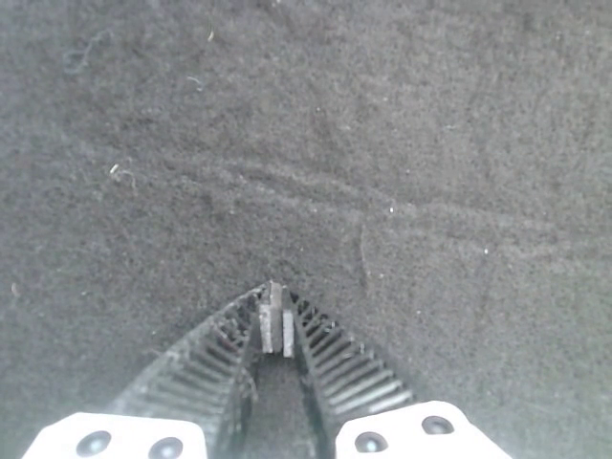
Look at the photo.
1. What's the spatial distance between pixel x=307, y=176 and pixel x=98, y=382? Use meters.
0.087 m.
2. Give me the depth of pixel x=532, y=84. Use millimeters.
126 mm.
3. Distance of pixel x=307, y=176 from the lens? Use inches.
5.2 in.
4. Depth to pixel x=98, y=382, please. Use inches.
5.1 in.
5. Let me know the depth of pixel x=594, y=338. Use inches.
4.8 in.
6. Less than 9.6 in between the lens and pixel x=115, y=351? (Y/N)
Y.
